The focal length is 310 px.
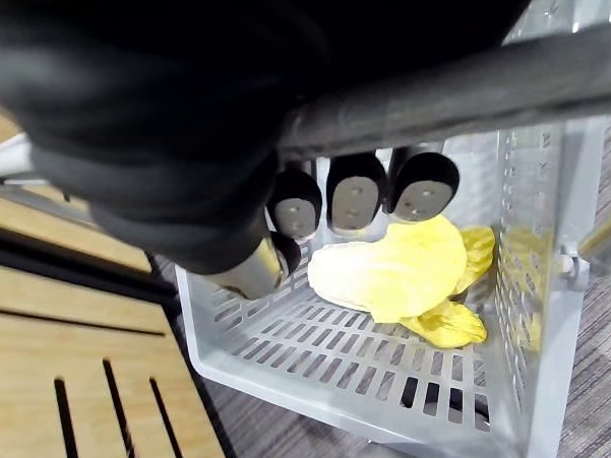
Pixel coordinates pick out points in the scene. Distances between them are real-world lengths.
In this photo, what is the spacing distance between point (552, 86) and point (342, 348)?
0.835ft

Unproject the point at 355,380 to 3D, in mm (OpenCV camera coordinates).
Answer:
(39, 117, 235)

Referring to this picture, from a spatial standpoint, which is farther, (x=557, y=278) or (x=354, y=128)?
(x=557, y=278)

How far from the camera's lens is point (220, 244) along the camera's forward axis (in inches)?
2.95

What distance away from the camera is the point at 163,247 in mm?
72

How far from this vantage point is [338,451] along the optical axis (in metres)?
0.54

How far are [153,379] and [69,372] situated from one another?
0.546ft

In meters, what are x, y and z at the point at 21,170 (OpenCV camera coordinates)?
(-0.098, -0.020, 0.103)

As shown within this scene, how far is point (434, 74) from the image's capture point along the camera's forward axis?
58 millimetres

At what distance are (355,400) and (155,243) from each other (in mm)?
204

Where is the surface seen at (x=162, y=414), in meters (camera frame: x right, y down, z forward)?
(-0.273, 0.355, 0.558)

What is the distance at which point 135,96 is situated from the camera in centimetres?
4.7

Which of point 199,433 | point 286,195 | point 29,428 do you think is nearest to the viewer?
point 286,195

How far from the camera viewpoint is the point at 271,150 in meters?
0.07

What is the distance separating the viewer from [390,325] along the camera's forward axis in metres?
0.30

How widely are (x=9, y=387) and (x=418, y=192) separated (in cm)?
57.9

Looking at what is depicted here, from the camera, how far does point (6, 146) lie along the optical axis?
0.11m

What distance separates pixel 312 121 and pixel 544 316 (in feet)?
0.47

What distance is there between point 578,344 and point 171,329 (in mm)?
817

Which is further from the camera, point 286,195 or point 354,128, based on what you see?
point 286,195

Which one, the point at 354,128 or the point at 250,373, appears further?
the point at 250,373

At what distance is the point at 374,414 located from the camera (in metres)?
0.20

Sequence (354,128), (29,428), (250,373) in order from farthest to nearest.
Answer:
1. (29,428)
2. (250,373)
3. (354,128)
